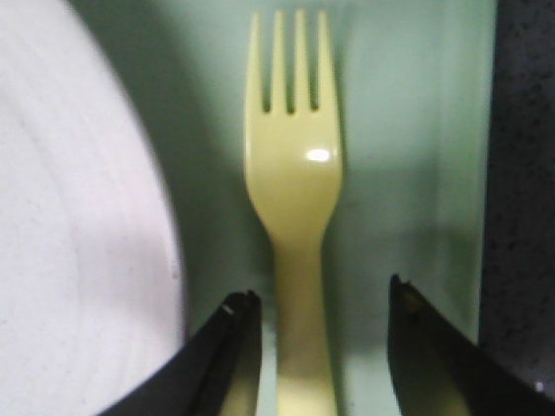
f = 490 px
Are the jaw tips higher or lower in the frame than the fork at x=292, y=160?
In the frame, the jaw tips appear lower than the fork at x=292, y=160.
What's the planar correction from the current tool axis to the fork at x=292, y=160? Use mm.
You'd move 9 mm left and 34 mm up.
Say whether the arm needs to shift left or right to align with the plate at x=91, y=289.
Left, that's it.
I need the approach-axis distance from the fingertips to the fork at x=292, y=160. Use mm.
That'd be 26 mm.
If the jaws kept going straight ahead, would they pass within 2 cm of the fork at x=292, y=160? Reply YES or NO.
NO.
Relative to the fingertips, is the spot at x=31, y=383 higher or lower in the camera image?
In the camera image, the spot at x=31, y=383 appears lower than the fingertips.
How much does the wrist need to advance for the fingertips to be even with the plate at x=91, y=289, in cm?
2.5 cm forward.
